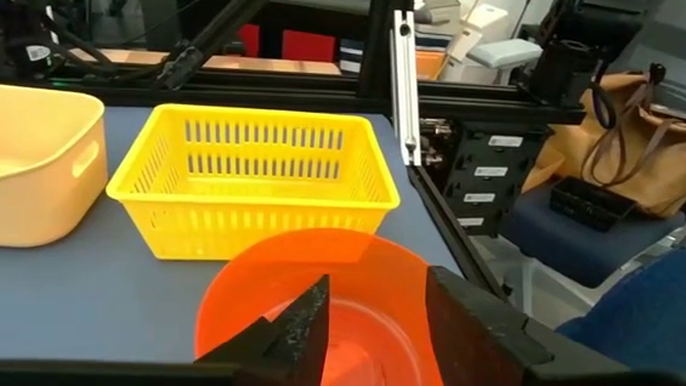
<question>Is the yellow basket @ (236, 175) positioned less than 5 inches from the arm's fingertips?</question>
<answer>no</answer>
